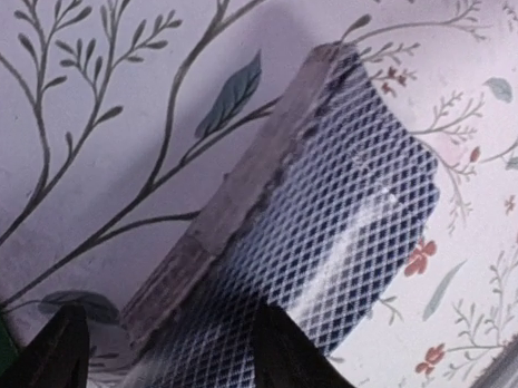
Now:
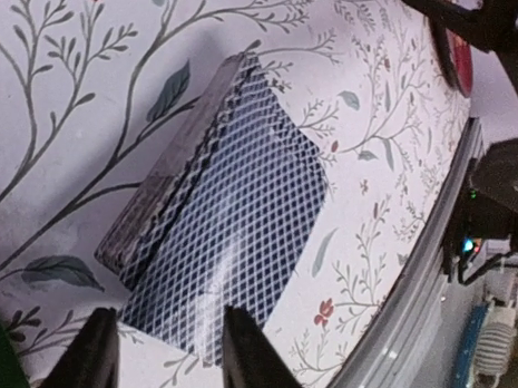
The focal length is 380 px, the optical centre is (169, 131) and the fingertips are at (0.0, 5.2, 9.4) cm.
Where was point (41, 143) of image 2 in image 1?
[56, 169]
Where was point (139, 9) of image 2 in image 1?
out of view
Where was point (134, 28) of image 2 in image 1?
[176, 16]
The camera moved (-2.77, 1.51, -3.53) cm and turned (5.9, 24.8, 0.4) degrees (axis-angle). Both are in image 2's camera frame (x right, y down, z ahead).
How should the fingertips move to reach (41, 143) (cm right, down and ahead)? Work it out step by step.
Match in image 1: (56, 169)
Lens distortion: small
Without the rotation = (56, 169) rotated by (-5.9, -24.8, -0.4) degrees = (-170, 228)
Disparity in x = -170 − 41 = -211 px
Pixels from centre = -170 − 169 = -339 px
Depth = (focal length × move right − pixels from centre × move ahead) / disparity = (380 × (-2.77) − (-339) × (-3.53)) / (-211) = (-1052.6 − 1196.67) / (-211) = -2249.27 / (-211) = 10.7 cm
Right of the camera = (x − centre x) × depth / focal length = (41 − 169) × 10.7 / 380 = -3.6 cm
Down from the camera = (y − centre y) × depth / focal length = (143 − 131) × 10.7 / 380 = 0.3 cm
From the fingertips = (right, down, depth) − fingertips = (-3.6, 0.3, 10.7) − (0.0, 5.2, 9.4) = (-3.6, -4.9, 1.3) cm
Is that point where the fingertips would close? no
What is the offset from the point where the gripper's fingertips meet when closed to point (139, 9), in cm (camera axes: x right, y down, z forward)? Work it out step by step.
Match in image 1: out of view, so can't triangulate
Depth by eye ≈ 12.8 cm
Right of the camera = (x − centre x) × depth / focal length = (139 − 169) × 12.8 / 380 = -1.0 cm
Down from the camera = (y − centre y) × depth / focal length = (9 − 131) × 12.8 / 380 = -4.1 cm
From the fingertips = (right, down, depth) − fingertips = (-1.0, -4.1, 12.8) − (0.0, 5.2, 9.4) = (-1.0, -9.3, 3.4) cm
Is that point where the fingertips would close? no
